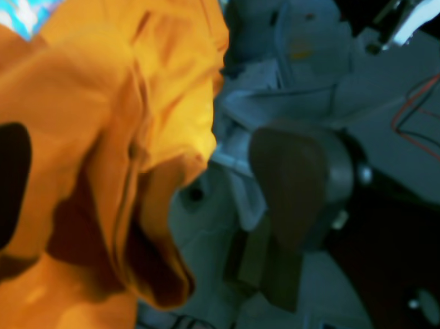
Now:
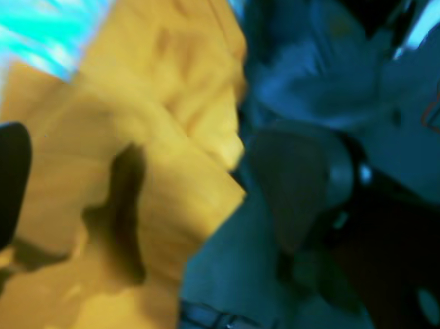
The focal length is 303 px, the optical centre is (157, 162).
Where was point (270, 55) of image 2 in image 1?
[236, 70]
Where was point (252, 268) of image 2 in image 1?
[202, 273]
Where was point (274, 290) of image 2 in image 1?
[221, 296]
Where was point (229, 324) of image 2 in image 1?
out of view
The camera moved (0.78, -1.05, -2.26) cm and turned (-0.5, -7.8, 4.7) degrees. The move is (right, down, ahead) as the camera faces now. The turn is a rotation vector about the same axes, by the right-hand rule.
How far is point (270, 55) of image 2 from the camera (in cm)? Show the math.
Match in image 1: (236, 70)
Lens distortion: small
Corrected for the turn = (236, 70) rotated by (0.5, 7.8, -4.7) degrees = (274, 55)
Disparity in x = 274 − 270 = 4 px, too small to triangulate
Estimated depth ≈ 187.7 cm
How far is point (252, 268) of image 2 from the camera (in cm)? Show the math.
Match in image 1: (202, 273)
Lens distortion: small
Corrected for the turn = (202, 273) rotated by (0.5, 7.8, -4.7) degrees = (254, 268)
Disparity in x = 254 − 252 = 2 px, too small to triangulate
Estimated depth ≈ 195.9 cm
